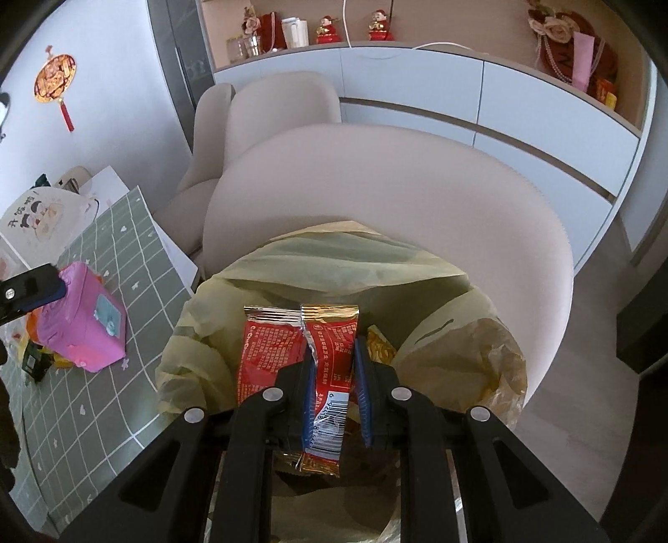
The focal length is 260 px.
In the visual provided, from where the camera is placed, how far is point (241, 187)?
0.710 feet

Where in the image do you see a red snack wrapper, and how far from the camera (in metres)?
(329,376), 0.113 metres

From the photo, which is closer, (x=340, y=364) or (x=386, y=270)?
(x=340, y=364)

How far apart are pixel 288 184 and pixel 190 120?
185.4 cm

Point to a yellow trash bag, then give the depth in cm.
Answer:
[417,272], 17.3 cm

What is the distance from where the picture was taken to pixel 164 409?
9.9 centimetres

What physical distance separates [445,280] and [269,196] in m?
0.160

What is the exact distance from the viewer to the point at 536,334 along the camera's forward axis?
0.158 m

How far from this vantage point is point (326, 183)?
20.1cm

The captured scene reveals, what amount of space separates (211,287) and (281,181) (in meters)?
0.107

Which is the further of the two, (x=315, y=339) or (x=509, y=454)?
(x=315, y=339)

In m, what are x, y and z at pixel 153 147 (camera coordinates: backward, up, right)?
(-1.462, 1.052, -1.440)

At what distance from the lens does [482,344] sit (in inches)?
4.70

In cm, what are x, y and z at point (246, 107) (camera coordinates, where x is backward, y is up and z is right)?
(-62.7, 53.1, -27.2)

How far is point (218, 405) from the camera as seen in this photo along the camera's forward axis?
0.126 meters

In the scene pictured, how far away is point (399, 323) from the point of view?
190 millimetres

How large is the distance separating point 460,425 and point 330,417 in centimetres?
6.0

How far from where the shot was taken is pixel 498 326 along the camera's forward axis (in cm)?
12.2

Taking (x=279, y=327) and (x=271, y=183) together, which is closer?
(x=279, y=327)
